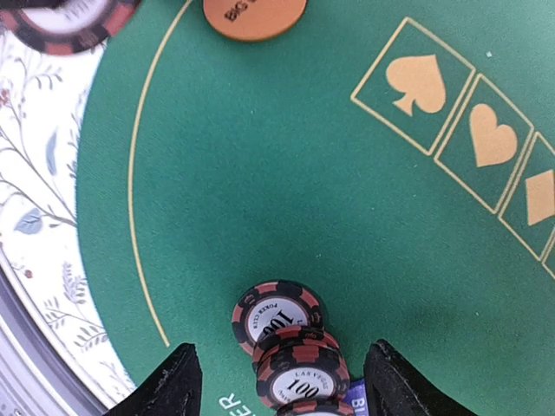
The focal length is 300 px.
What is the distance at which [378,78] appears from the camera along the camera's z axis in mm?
116

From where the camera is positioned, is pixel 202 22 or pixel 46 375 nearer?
pixel 202 22

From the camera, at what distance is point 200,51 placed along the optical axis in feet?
0.39

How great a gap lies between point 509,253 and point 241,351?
0.14m

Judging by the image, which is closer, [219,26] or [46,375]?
[219,26]

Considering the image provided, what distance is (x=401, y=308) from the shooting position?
4.70 inches

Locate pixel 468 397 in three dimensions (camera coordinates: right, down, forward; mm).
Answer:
(108, 108, 119)

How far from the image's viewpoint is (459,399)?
11.9 cm

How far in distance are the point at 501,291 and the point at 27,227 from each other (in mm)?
265

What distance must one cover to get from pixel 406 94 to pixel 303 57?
4.8 centimetres

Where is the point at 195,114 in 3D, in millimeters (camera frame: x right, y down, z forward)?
(-36, -40, 121)

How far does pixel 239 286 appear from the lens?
123 millimetres

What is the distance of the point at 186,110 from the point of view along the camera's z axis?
0.12m

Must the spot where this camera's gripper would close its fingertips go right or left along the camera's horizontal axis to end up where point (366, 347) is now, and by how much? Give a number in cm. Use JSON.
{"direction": "right", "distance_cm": 3.9}

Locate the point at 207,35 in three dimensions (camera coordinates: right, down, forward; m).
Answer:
(-0.033, -0.080, 0.119)

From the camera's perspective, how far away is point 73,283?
0.13 metres

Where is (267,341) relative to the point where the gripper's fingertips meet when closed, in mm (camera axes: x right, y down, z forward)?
(-6, 5, 22)

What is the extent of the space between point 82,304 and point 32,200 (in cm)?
6.8

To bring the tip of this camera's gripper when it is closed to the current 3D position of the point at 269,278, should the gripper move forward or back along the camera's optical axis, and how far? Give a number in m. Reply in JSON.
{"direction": "forward", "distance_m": 0.029}

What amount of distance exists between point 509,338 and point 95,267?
222 millimetres

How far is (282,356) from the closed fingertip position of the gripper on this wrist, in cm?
1.5

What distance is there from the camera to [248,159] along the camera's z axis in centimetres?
12.1

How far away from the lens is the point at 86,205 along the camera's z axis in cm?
12.6

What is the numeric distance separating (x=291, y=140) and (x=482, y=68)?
0.344ft

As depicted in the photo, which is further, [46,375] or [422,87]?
[46,375]
